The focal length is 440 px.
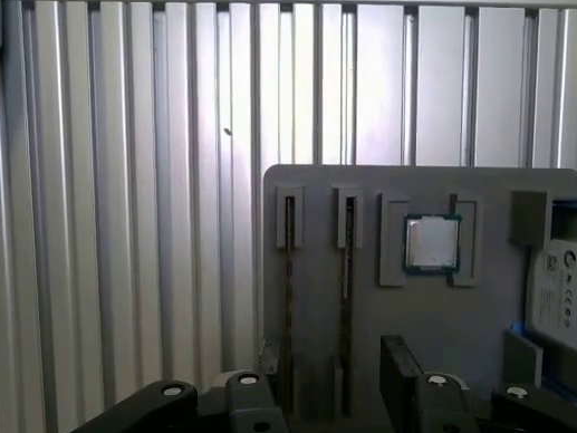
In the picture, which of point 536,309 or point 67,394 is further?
point 67,394

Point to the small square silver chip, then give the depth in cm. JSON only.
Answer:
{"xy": [433, 242], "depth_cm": 27.0}

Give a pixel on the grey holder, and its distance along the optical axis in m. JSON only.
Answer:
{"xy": [311, 193], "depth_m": 0.277}

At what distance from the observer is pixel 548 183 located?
0.280 m

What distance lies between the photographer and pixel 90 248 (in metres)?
0.289

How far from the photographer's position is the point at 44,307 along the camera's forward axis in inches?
11.49

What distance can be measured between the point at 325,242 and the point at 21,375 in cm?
22.2

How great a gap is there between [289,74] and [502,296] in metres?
0.200

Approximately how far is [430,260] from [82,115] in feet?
0.779

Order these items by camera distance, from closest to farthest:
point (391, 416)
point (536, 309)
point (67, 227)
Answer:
point (391, 416) → point (536, 309) → point (67, 227)

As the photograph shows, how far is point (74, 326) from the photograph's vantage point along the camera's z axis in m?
0.293

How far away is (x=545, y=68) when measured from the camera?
0.282m

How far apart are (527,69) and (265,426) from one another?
287 mm

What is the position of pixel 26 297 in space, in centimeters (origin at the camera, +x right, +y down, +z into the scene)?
(-17.2, 5.3, 29.1)

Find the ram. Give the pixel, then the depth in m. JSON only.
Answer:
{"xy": [347, 290], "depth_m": 0.281}

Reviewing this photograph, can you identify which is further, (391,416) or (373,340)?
(373,340)

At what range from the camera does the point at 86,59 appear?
28.0cm

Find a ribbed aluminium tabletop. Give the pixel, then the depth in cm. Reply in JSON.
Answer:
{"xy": [123, 234], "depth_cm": 28.8}

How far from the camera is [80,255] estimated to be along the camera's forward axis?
289 mm

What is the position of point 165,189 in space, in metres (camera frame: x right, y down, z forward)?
(-0.079, -0.017, 0.287)

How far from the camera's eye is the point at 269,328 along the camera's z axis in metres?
0.284
